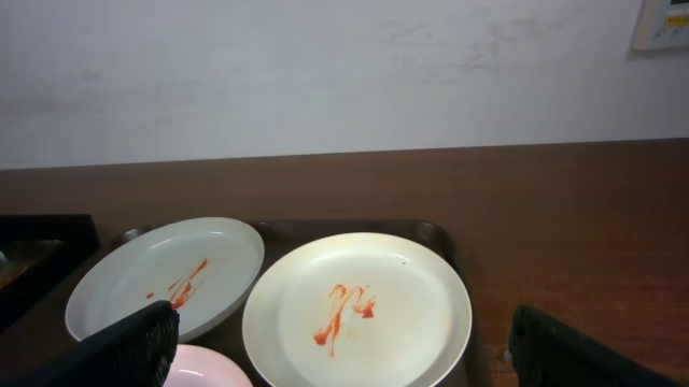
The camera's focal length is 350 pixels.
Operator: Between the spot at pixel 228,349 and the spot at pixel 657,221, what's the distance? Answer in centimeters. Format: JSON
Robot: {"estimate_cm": 46.6}
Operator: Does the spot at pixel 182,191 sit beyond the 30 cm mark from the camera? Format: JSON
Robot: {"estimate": true}
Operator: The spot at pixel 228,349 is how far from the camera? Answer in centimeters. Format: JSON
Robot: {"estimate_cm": 28.9}
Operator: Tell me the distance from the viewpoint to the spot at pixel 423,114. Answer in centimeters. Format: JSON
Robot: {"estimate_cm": 59.1}
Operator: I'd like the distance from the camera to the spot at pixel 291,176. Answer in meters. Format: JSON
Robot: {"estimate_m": 0.575}
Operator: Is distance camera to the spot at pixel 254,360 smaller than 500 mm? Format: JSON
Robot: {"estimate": true}
